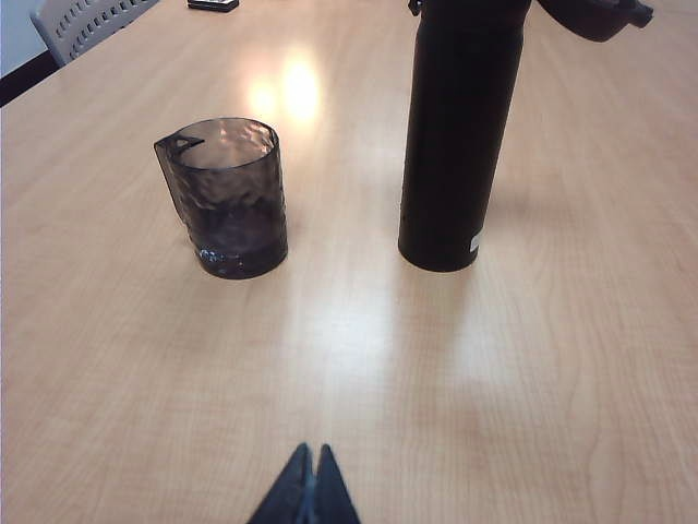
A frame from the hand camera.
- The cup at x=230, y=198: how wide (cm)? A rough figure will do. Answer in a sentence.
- A gripper closing on the cup at x=230, y=198 needs an opening of about 8 cm.
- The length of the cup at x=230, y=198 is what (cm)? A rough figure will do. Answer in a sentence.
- The actual length of the cup at x=230, y=198 is close to 12 cm.
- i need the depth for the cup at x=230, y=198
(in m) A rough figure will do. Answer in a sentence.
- Looking through the camera, the cup at x=230, y=198 is about 0.33 m away.
